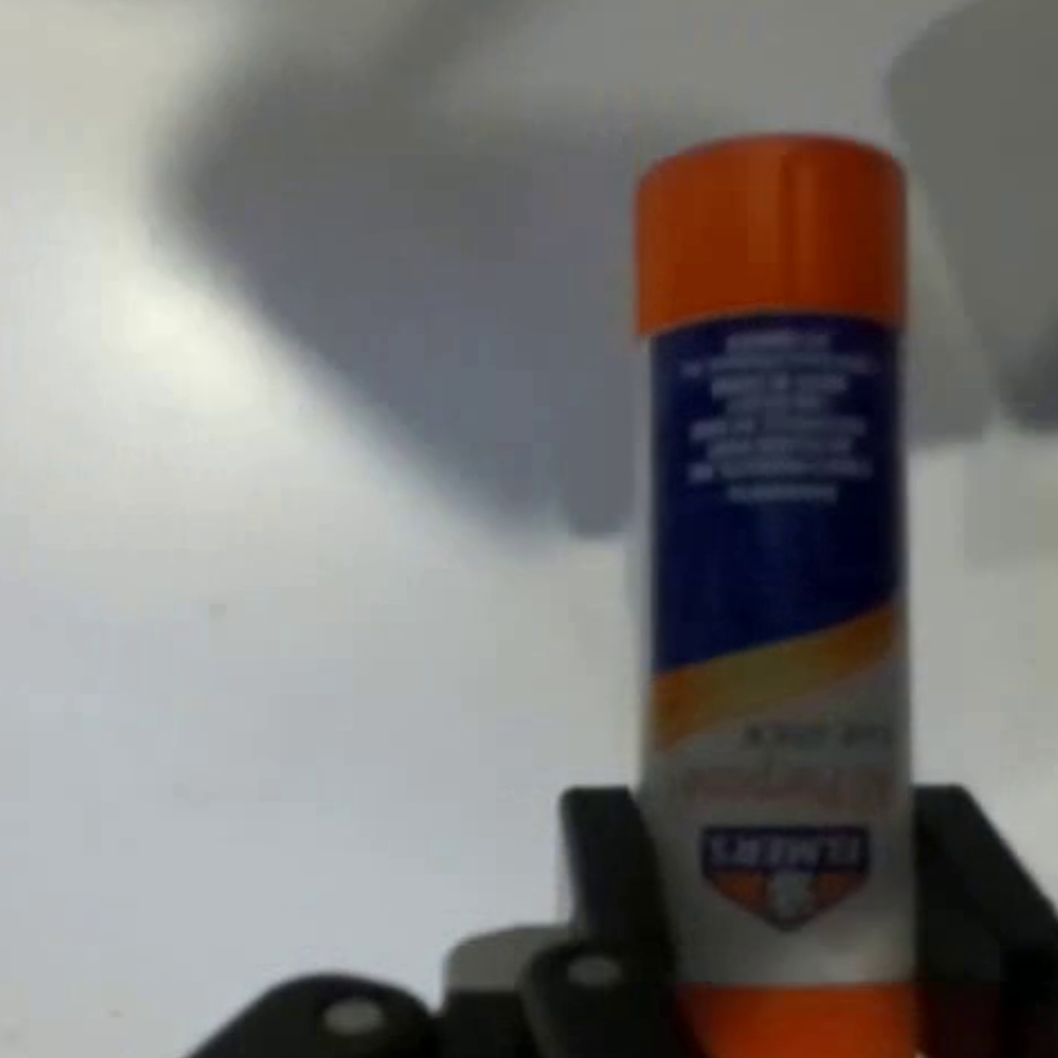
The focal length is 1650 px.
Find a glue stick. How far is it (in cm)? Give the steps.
Pixel: (776, 214)
Opposite edges: (648, 698), (907, 695)
Size in the image = √((907 − 648)² + (698 − 695)²) = 259 px
Real size ≈ 2.5 cm
Distance from the camera = focal length × real size / size in the image = 1650 × 2.5 / 259 = 15.9 cm
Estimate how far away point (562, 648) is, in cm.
25.1
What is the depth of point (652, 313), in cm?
16.4
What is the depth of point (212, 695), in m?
0.25
